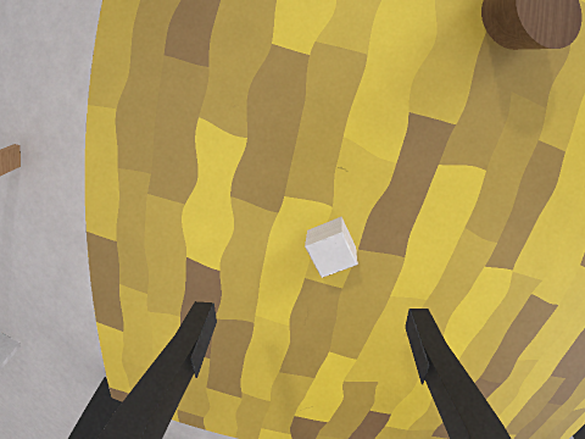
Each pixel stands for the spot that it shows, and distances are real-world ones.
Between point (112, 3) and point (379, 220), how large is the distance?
0.706 feet

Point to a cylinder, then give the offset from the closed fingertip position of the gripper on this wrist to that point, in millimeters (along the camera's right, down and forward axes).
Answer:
(531, 22), offset (98, -136, -45)

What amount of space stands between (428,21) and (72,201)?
1.505 meters

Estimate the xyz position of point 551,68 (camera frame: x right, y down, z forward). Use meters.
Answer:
(0.152, -0.090, 0.162)

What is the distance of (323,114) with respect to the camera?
192mm

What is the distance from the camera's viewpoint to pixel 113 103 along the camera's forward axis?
0.201m

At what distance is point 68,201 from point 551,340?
158.0 centimetres

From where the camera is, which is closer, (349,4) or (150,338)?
(349,4)

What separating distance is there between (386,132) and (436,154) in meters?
0.032

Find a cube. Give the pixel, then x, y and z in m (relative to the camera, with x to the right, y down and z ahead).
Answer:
(330, 246), at (0.021, 0.015, 0.199)

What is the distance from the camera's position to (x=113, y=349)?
0.962 feet

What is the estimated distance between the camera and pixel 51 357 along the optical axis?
178.2 cm

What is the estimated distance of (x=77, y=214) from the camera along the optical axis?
1.322m

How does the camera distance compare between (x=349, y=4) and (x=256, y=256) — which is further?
(x=256, y=256)

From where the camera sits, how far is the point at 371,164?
0.201 metres

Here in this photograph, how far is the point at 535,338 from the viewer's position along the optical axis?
0.240m

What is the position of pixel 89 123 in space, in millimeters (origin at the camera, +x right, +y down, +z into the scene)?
(-136, -63, 208)

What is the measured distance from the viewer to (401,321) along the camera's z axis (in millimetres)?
243

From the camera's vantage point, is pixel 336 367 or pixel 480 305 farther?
pixel 336 367
